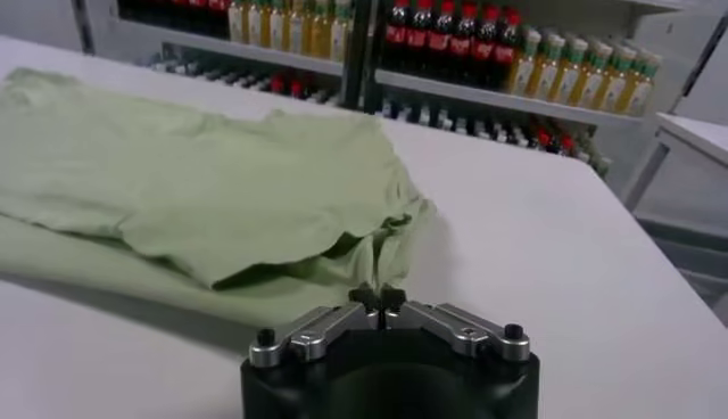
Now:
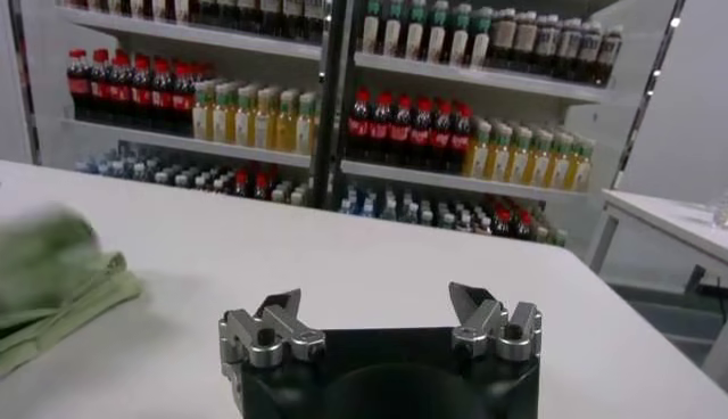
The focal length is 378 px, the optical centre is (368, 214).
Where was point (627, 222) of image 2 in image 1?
[679, 151]
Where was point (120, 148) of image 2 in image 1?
[164, 51]
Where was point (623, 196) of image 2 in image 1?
[680, 121]
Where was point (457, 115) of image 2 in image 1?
[505, 23]
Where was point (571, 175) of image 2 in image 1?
[626, 97]
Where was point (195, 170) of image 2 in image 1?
[233, 75]
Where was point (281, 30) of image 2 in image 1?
out of view
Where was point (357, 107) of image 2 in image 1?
[395, 11]
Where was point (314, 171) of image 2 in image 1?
[346, 80]
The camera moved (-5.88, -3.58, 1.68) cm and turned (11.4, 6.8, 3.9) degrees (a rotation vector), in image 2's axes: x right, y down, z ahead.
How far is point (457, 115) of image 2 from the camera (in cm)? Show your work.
Same point in image 1: (505, 23)
Lens distortion: small
With the camera's turn undone = (505, 23) rotated by (-11.4, -6.8, -3.9) degrees = (439, 108)
Shift in x = 439 - 457 = -18 px
Pixels from centre = 439 - 368 = 71 px
Depth = (focal length × move right - pixels from centre × move ahead) / shift = (378 × (-5.88) - 71 × 1.68) / (-18) = (-2222.64 - 119.28) / (-18) = -2341.92 / (-18) = 130.1 cm
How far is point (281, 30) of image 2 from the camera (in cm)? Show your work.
Same point in image 1: out of view, so can't triangulate
Depth by eye ≈ 125.4 cm
